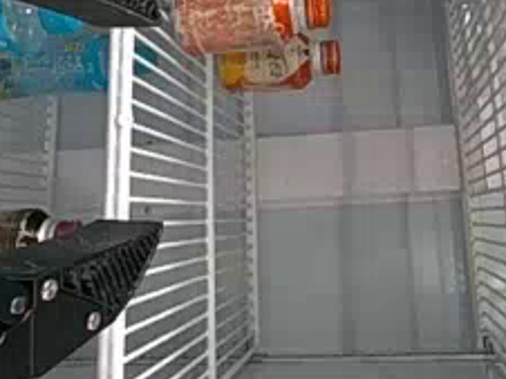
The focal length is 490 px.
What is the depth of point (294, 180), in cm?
64.1
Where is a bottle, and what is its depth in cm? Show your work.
Location: (238, 14)
Edge pixels: (175, 19), (331, 5)
Size in the image = sqrt((331 - 175)^2 + (19 - 5)^2) = 157 px
True size: about 13.0 cm
Depth = focal length * true size / size in the image = 490 * 13.0 / 157 = 40.6 cm
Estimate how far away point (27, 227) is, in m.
0.478
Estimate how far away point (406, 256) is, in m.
0.626
